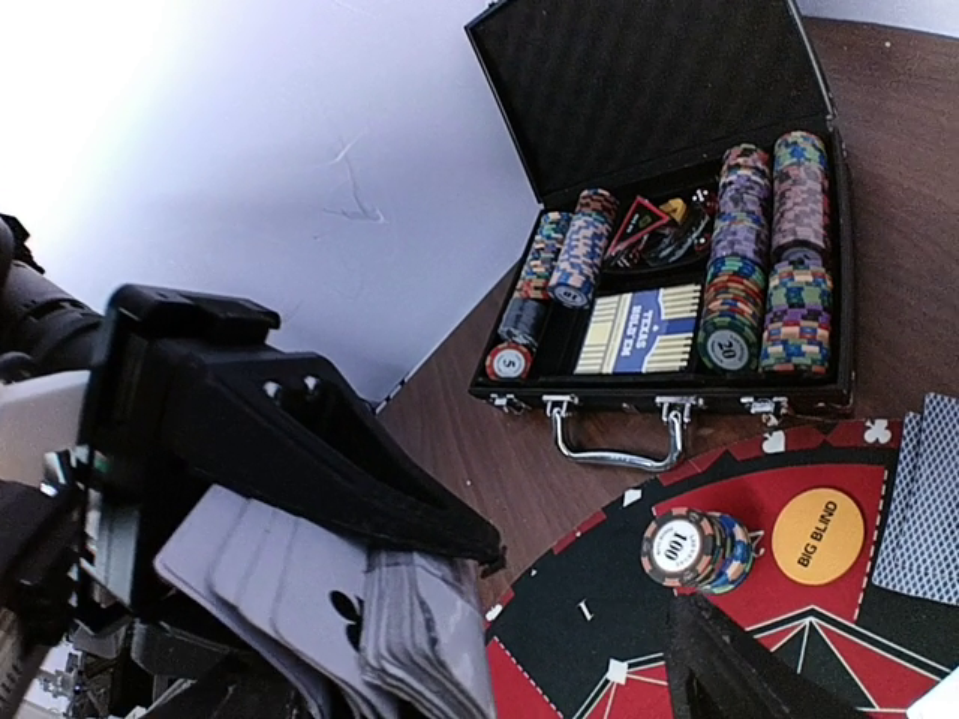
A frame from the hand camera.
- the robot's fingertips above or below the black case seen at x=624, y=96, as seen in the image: Below.
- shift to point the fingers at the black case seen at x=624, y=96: Right: 12 cm and up: 14 cm.
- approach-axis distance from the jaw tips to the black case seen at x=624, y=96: 38 cm.
